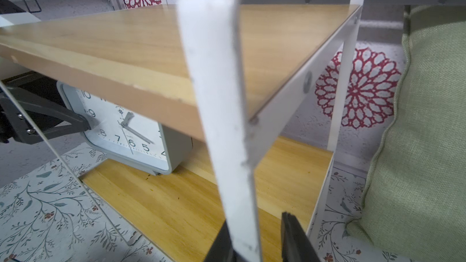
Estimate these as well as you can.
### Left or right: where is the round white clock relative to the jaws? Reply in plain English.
The round white clock? left.

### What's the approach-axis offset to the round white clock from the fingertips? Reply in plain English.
That'd be 145 mm.

